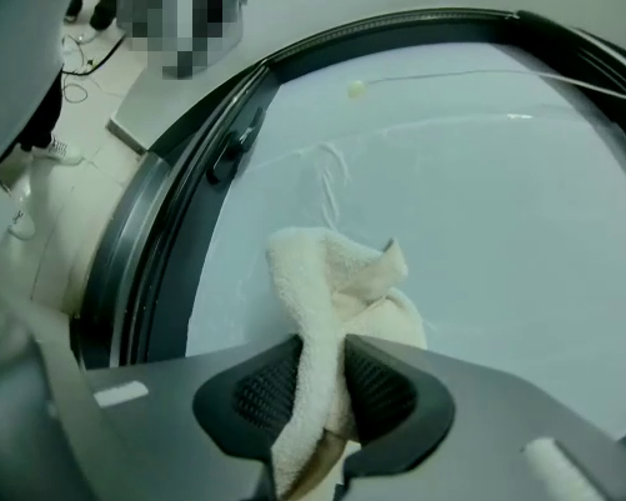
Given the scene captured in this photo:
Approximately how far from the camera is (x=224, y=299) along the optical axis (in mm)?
223

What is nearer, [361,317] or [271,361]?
[271,361]

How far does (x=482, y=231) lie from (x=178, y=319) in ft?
1.18

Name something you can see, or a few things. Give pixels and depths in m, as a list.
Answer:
- cloth (325, 401): 0.091 m

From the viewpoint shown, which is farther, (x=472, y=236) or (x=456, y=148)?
(x=456, y=148)

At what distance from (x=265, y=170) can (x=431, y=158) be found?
0.24 meters

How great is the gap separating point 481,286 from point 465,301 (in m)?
0.02

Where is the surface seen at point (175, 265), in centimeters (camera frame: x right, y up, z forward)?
(-18.7, -2.2, 23.0)

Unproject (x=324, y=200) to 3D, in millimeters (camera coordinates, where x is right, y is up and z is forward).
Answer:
(13, 58, 212)

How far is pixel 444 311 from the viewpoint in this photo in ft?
0.40

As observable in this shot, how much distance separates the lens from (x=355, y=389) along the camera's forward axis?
0.10m

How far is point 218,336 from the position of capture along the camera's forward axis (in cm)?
20.6

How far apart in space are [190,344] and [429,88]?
0.54m

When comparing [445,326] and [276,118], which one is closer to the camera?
[445,326]

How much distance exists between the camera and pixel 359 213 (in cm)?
18.6

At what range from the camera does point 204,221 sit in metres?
0.27

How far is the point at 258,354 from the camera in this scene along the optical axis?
3.08 inches

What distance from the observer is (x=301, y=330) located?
0.10 meters
